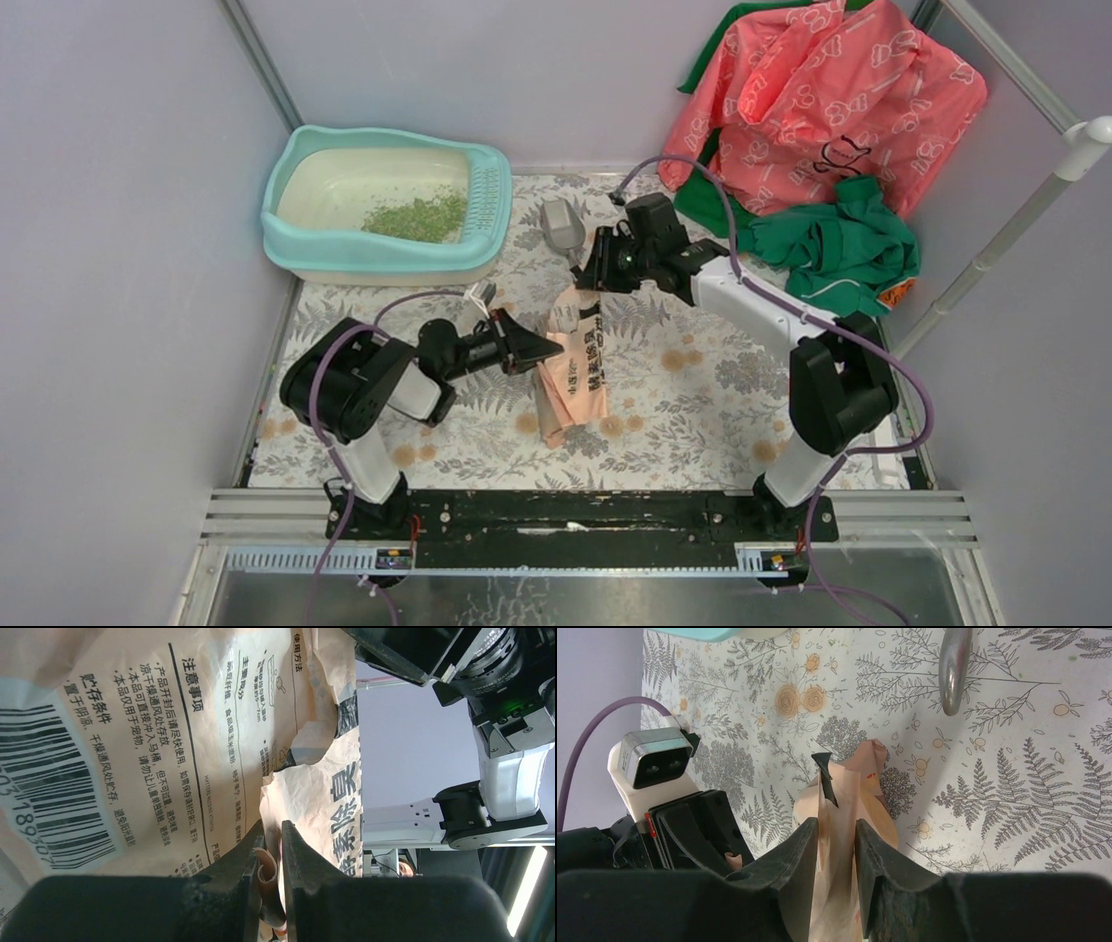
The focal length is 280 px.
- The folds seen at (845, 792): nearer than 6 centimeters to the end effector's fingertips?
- yes
